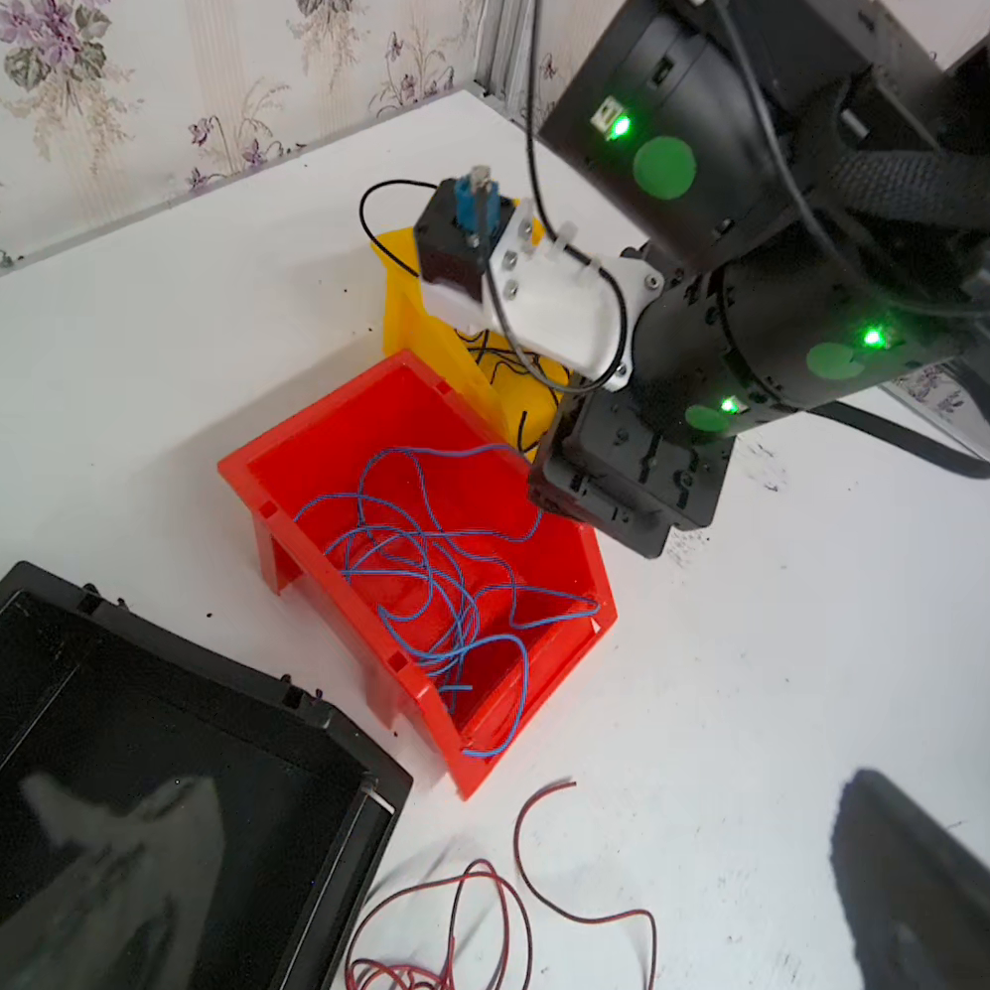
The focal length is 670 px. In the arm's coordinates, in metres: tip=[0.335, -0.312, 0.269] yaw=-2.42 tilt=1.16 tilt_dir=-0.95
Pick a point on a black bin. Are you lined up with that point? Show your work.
Black bin: pixel (208, 663)
Where the gripper would land, going straight down: (395, 936)
Error right in the image ≈ -0.088 m
Error up in the image ≈ 0.077 m
Image right, in the arm's axes = (cos(yaw), sin(yaw)) = (cos(-2.42), sin(-2.42)) = (-0.751, -0.661)
Image up, in the arm's axes = (-sin(yaw), cos(yaw)) = (0.661, -0.751)
Move = error right · image right + error up · image up = -0.088 · (-0.751, -0.661) + 0.077 · (0.661, -0.751) = (0.117, 0.000) m
Goal = tip + move = (0.335, -0.312) + (0.117, 0.000) = (0.452, -0.312) m
Distance to move = √(0.117² + 0.000²) = 0.117 m
Lined up (within 0.02 m)? 0.117 ≥ 0.02, so no
